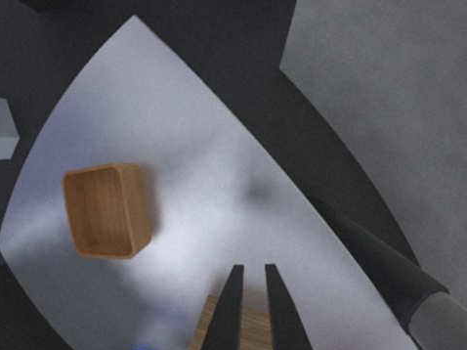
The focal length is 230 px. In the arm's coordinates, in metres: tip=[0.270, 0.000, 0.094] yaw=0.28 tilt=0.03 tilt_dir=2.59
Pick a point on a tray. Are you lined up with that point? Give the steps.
Tray: pixel (106, 210)
Going straight down, the gripper lands at: (254, 224)
Error right in the picture ~ -0.171 m
Error up in the picture ~ 0.017 m
Picture right, in the arm's axes = (cos(yaw), sin(yaw)) = (cos(0.28), sin(0.28)) = (0.961, 0.276)
Picture up, in the arm's axes = (-sin(yaw), cos(yaw)) = (-0.276, 0.961)
Move = error right * picture right + error up * picture up = -0.171 * (0.961, 0.276) + 0.017 * (-0.276, 0.961) = (-0.169, -0.031) m
New position = tip + move = (0.270, 0.000) + (-0.169, -0.031) = (0.101, -0.031) m
Distance to move = sqrt((-0.169)**2 + (-0.031)**2) = 0.172 m
Lined up (within 0.02 m)? 0.172 >= 0.02, so no
